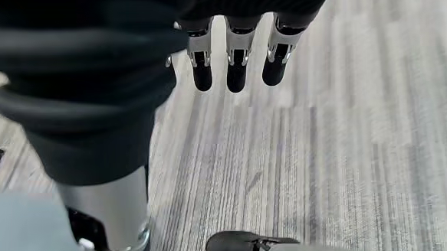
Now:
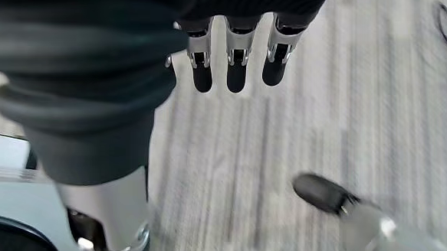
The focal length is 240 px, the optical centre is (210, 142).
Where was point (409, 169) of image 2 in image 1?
out of view
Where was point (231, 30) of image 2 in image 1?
on the gripper
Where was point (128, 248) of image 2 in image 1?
on the gripper
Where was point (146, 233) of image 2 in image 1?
on the gripper
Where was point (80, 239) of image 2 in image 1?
on the gripper
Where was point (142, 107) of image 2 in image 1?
on the gripper
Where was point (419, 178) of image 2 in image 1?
out of view
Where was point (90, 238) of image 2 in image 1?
on the gripper
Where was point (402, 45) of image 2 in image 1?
[434, 58]
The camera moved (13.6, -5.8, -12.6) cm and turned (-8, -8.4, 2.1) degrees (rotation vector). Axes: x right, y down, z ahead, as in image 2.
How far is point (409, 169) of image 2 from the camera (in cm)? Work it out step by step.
Match in image 1: out of view, so can't triangulate
Depth ~ 52.1 cm
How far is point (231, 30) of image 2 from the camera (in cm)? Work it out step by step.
Match in image 1: it moves with the camera, so can't triangulate
Depth ~ 13.0 cm
